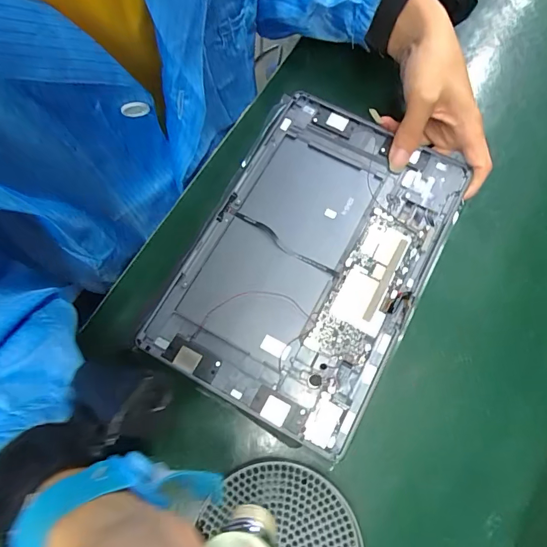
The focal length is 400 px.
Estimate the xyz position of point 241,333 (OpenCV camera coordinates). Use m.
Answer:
(-0.024, 0.044, 0.297)

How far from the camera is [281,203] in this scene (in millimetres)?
332

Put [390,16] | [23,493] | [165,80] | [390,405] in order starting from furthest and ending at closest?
[390,16], [390,405], [165,80], [23,493]

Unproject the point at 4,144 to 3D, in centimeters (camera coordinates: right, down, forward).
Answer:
(-15.8, -7.6, 23.7)

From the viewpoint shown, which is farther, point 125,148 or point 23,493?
point 125,148

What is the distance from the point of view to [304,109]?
1.162ft

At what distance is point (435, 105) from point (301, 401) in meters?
0.248

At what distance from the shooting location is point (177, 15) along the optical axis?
235mm

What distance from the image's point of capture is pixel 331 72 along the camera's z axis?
409mm

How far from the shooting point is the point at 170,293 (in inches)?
11.91

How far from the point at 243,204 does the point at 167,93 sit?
9.7 centimetres

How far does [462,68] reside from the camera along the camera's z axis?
312 mm

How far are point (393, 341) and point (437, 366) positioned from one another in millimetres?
51

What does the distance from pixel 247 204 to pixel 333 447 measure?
0.193 metres

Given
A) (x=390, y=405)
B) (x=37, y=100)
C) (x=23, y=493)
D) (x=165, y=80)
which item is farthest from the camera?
(x=390, y=405)

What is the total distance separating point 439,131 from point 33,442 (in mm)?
355

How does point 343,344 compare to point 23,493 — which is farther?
point 343,344

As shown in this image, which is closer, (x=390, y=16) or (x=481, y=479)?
(x=481, y=479)

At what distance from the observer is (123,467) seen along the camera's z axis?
0.182 metres

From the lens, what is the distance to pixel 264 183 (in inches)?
13.27

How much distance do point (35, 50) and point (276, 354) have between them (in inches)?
8.88

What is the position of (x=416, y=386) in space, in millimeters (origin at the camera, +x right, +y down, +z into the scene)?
(110, 87, 307)

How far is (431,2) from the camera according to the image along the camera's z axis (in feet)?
1.041
